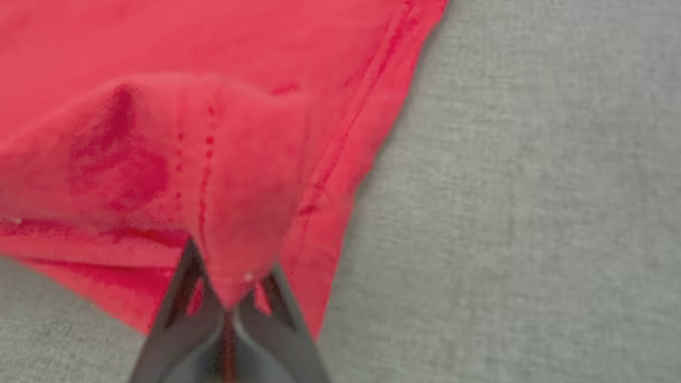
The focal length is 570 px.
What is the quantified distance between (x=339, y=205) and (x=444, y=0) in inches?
4.29

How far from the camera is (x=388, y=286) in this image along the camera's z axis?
172mm

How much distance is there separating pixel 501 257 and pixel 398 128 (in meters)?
0.06

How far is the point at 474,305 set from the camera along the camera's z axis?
0.17 meters

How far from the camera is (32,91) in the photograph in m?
0.20

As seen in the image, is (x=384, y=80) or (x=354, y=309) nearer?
(x=354, y=309)

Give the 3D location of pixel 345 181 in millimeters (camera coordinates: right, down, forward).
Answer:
(1, -3, 187)

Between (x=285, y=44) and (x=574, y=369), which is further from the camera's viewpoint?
(x=285, y=44)

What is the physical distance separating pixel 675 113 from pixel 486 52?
0.06m

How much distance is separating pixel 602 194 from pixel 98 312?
161mm

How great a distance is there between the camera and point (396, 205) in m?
0.19

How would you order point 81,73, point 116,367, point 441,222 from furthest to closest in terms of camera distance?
point 81,73 > point 441,222 > point 116,367

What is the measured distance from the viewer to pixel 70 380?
0.502 ft

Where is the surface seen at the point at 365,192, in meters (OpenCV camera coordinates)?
(0.007, 0.000, 0.190)

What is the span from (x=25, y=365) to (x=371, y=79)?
0.506ft

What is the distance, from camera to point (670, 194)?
193 mm

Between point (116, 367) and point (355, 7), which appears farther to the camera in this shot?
point (355, 7)

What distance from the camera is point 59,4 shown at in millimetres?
247

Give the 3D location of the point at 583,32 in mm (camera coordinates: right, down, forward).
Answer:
(89, -60, 236)

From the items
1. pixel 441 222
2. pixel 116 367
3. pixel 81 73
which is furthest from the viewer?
pixel 81 73

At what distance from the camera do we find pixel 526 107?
0.21 m

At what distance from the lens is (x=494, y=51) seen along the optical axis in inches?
9.02

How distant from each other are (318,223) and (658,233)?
0.325 feet
